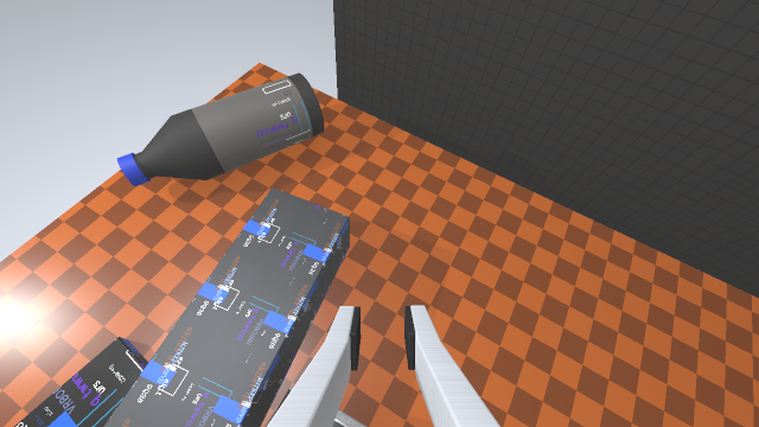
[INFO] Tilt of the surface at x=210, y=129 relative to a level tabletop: 30 deg
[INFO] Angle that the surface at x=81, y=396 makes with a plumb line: 90 deg
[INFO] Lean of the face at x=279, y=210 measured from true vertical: 90 deg
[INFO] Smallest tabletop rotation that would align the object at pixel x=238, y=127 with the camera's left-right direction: 33 deg
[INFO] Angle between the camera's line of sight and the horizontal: 59 deg
